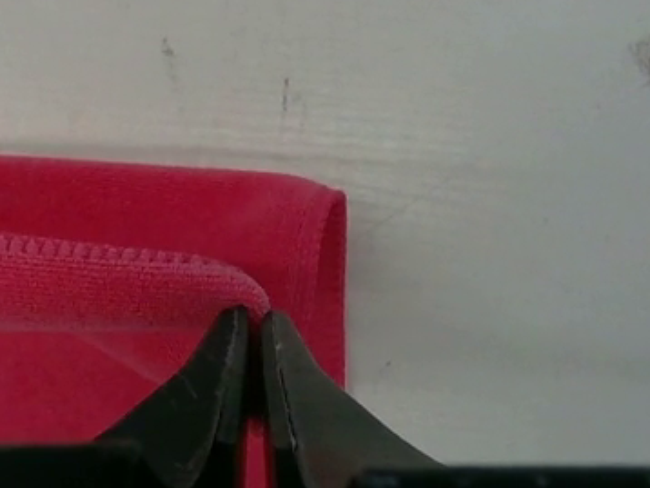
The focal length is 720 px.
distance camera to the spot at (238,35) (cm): 23.9
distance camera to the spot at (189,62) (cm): 23.8
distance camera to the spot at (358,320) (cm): 24.4
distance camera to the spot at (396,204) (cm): 24.4
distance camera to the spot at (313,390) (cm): 9.8
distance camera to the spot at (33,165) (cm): 23.0
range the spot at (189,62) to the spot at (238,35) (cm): 1.9
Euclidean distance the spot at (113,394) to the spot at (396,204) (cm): 11.4
